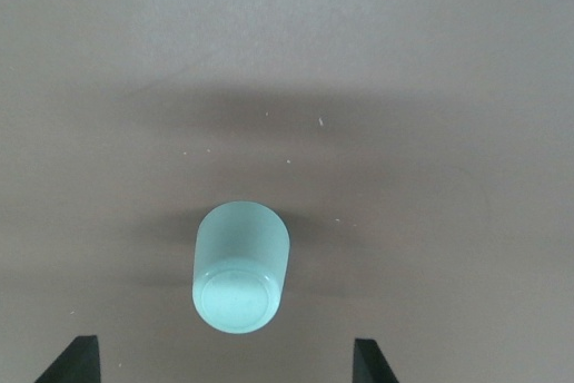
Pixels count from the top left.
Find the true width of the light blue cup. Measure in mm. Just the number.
61
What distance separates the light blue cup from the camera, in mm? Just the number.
296
